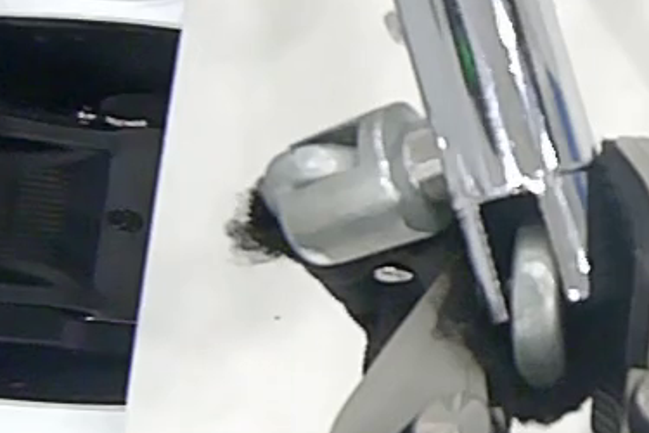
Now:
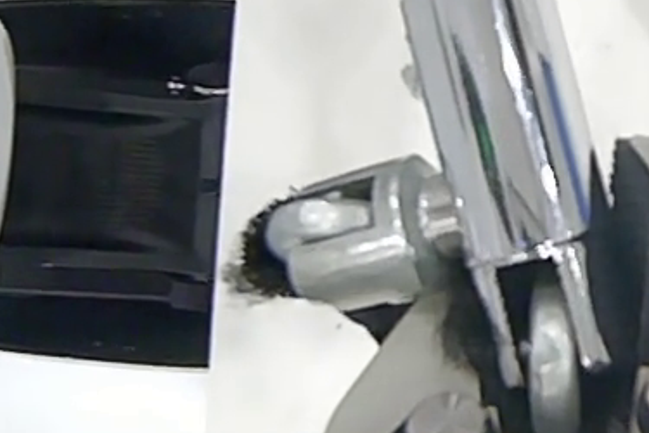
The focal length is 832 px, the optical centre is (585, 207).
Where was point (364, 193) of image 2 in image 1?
moved
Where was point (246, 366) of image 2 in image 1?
[172, 361]
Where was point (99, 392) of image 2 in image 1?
out of view
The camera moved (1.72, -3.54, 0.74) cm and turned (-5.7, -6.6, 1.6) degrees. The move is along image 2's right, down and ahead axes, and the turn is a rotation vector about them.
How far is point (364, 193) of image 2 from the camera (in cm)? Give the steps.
Match in image 1: it moved, so can't triangulate
Estimated depth ≈ 9.9 cm
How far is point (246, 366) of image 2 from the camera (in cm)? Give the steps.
Match in image 1: (172, 361)
Lens distortion: small
Corrected for the turn = (172, 361) rotated by (5.7, 6.6, -1.6) degrees = (293, 281)
Parallax in y = 281 - 366 = -85 px
Pixels from centre = 281 - 207 = 74 px
Depth = (focal length * move down - pixels from centre * move ahead) / parallax = (832 * (-3.54) - 74 * 0.74) / (-85) = (-2945.28 - 54.76) / (-85) = -3000.04 / (-85) = 35.3 cm
